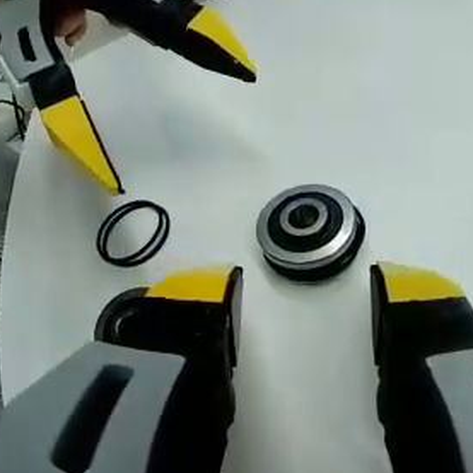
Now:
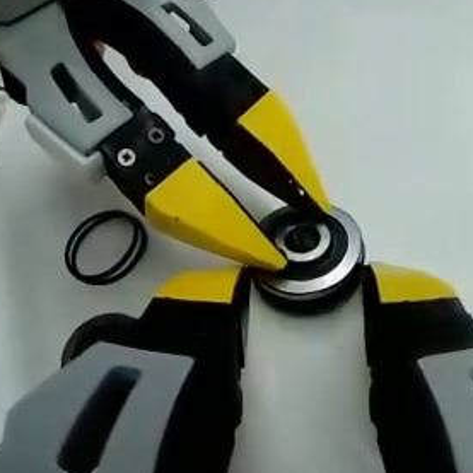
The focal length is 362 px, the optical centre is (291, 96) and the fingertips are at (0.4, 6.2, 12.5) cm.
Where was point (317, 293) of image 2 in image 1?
[318, 262]
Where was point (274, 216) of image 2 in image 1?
[279, 198]
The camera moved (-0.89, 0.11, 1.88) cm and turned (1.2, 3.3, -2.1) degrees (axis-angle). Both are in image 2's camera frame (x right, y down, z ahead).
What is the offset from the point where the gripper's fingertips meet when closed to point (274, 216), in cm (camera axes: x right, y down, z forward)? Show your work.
In image 1: (279, 198)
Lens distortion: small
Without the rotation = (279, 198) rotated by (-1.2, -3.3, 2.1) degrees = (254, 206)
Parallax in x = 254 − 274 = -20 px
Pixels from centre = 254 − 291 = -37 px
Depth = (focal length × move right − pixels from centre × move ahead) / parallax = (362 × (-0.89) − (-37) × 1.88) / (-20) = (-322.18 − (-69.56)) / (-20) = -252.62 / (-20) = 12.6 cm
Right of the camera = (x − centre x) × depth / focal length = (274 − 291) × 12.6 / 362 = -0.6 cm
Down from the camera = (y − centre y) × depth / focal length = (216 − 96) × 12.6 / 362 = 4.2 cm
From the fingertips = (right, down, depth) − fingertips = (-0.6, 4.2, 12.6) − (0.4, 6.2, 12.5) = (-1.0, -2.0, 0.1) cm
If I closed now, would that point be between the fingertips? no
